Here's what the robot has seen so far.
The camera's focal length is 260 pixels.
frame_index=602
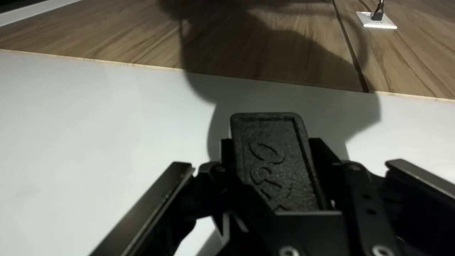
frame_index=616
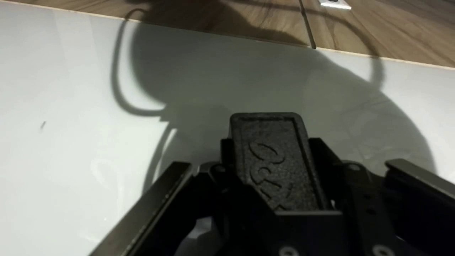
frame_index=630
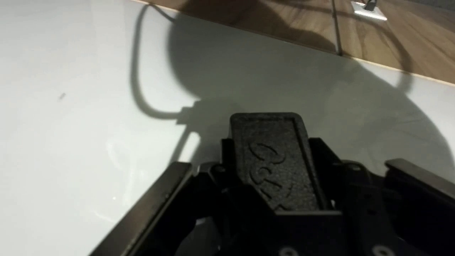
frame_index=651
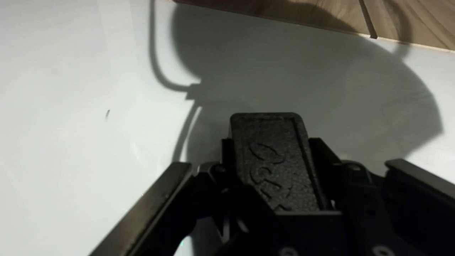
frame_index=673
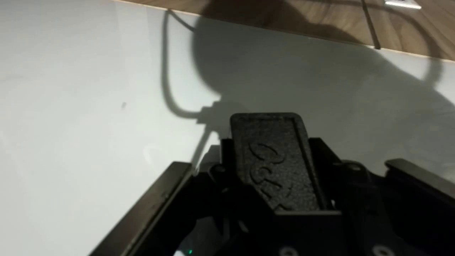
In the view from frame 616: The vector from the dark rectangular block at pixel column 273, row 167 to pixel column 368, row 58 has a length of 0.375 meters.
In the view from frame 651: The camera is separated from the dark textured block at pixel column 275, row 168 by 0.145 meters.
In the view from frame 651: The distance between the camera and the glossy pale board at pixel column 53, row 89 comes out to 0.245 meters.
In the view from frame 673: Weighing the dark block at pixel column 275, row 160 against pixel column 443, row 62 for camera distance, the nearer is the dark block at pixel column 275, row 160.
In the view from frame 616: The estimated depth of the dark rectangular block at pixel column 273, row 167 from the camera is 0.144 meters.
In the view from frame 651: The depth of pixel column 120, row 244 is 0.078 meters.
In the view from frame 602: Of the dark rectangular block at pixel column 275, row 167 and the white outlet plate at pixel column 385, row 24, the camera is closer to the dark rectangular block.
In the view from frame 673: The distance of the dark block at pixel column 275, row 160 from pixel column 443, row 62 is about 0.402 meters.
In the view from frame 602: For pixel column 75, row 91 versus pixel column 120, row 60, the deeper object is pixel column 120, row 60.
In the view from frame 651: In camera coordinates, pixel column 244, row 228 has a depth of 0.084 meters.
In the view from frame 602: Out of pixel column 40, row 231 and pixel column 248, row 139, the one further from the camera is pixel column 40, row 231.
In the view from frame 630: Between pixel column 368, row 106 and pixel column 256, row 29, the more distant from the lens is pixel column 256, row 29.
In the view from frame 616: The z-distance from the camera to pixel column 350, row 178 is 0.115 meters.
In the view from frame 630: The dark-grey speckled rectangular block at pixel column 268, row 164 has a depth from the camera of 0.145 meters.
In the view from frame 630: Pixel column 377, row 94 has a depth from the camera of 0.352 meters.
